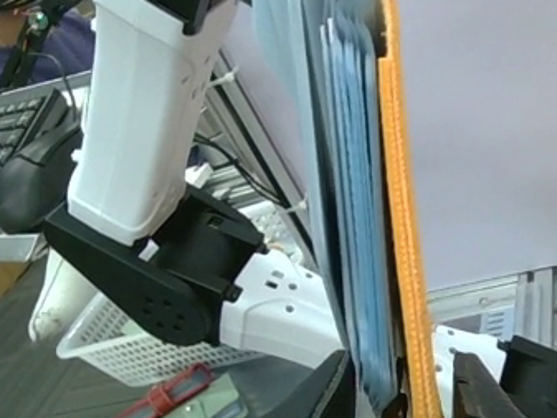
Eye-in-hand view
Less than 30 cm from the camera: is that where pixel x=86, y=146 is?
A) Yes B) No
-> B)
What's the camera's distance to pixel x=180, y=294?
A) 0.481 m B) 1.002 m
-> A)
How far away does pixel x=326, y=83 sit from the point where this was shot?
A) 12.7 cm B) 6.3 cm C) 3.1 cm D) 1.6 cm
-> A)
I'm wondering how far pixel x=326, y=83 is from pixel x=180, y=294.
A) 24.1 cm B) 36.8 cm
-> B)
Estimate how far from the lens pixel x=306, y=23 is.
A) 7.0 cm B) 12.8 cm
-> B)
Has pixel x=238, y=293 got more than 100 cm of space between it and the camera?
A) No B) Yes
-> A)
